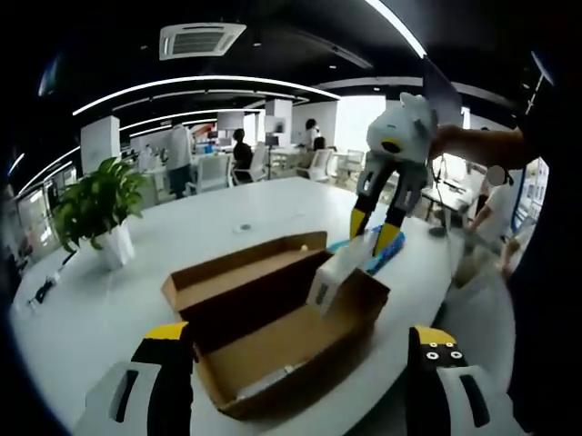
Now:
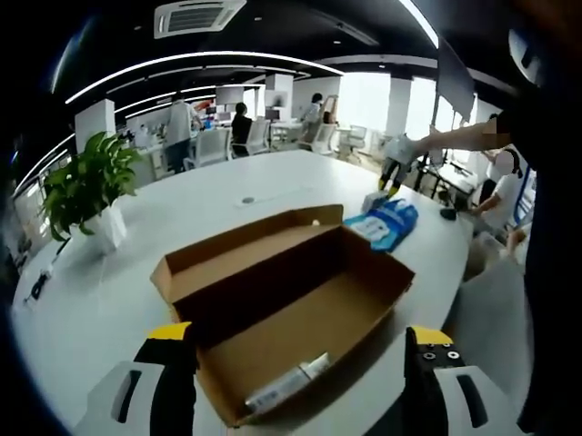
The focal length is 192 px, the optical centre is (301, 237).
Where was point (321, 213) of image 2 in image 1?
[308, 239]
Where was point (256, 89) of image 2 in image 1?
[257, 114]
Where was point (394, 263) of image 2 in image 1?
[369, 281]
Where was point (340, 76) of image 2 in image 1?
[337, 100]
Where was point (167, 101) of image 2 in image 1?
[170, 123]
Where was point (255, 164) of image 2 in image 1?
[254, 192]
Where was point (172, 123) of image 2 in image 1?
[172, 147]
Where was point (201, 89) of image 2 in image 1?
[203, 112]
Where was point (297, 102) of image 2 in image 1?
[296, 127]
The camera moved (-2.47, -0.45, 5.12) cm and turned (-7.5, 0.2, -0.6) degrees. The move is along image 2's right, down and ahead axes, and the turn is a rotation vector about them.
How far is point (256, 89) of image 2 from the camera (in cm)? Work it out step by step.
Match in image 1: (257, 114)
Lens distortion: too large to triangulate
Depth ≈ 499.4 cm
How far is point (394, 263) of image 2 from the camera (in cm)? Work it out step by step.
Match in image 1: (369, 281)
Lens distortion: too large to triangulate
Depth ≈ 26.4 cm
